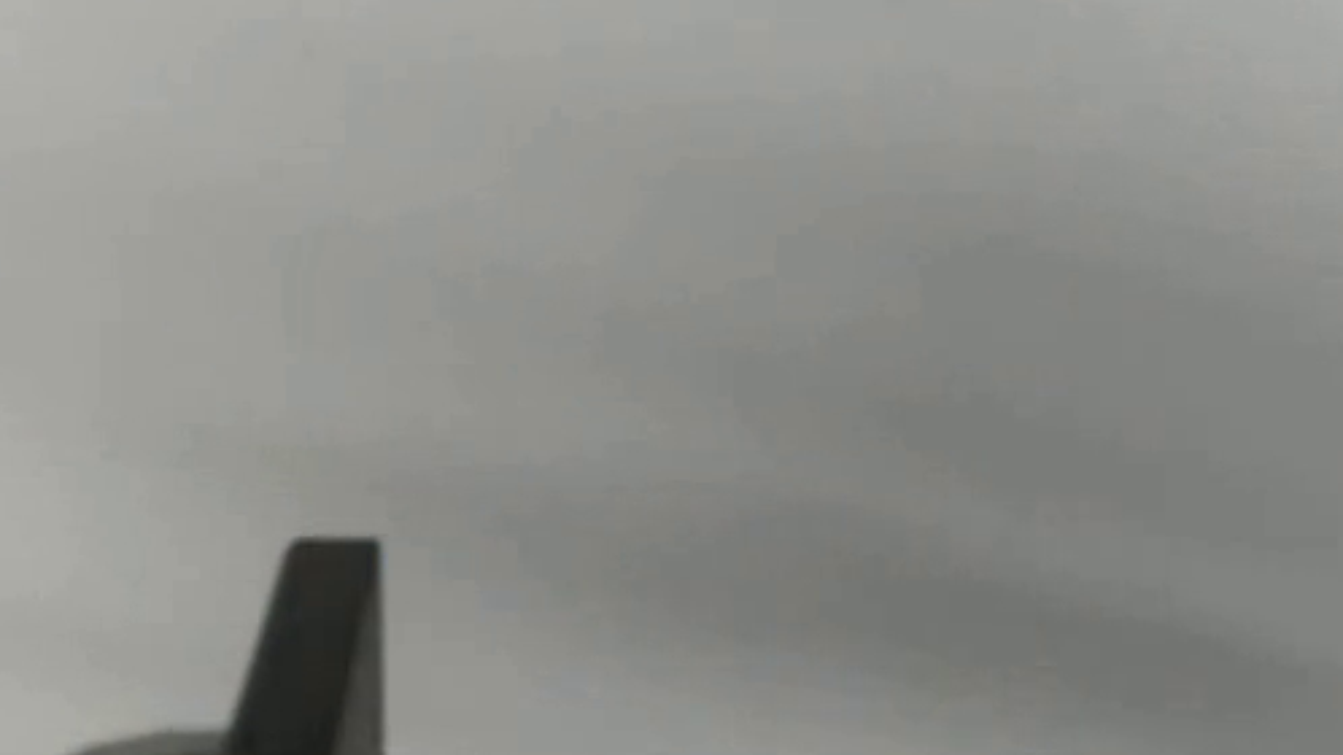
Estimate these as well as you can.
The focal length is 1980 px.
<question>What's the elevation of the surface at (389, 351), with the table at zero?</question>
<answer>0.0 cm</answer>
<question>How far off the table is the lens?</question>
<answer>27.5 cm</answer>
